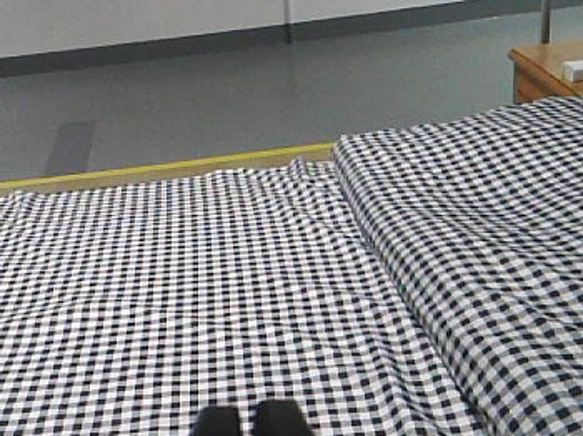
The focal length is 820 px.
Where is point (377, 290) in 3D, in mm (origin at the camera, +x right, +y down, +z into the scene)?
(111, 95, 1076)

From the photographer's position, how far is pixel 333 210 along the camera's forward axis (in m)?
1.355

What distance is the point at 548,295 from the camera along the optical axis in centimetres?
88.9

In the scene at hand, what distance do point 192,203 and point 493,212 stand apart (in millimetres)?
531

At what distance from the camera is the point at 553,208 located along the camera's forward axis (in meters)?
1.120

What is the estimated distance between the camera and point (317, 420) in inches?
27.82

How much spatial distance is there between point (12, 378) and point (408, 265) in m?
0.495

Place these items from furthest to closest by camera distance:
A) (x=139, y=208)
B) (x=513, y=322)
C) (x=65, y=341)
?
(x=139, y=208)
(x=65, y=341)
(x=513, y=322)

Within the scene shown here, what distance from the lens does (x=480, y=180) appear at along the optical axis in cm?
124.2

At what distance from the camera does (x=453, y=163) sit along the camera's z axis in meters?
1.317

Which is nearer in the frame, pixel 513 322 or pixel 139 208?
pixel 513 322

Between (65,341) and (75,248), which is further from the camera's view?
(75,248)

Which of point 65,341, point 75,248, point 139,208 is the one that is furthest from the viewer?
point 139,208

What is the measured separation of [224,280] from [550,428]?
538mm

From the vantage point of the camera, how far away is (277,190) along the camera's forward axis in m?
1.461

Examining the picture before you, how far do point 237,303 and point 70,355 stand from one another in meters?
0.234

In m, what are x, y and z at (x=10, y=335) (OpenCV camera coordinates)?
(-0.358, 0.150, 1.033)

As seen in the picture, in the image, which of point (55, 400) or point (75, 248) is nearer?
point (55, 400)

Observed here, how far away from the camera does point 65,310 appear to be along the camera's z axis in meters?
1.089

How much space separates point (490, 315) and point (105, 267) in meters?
0.592

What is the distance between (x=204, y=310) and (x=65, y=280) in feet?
0.568

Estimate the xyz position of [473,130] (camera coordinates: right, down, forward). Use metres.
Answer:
(0.307, -0.147, 1.428)

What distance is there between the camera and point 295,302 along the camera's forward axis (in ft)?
3.496
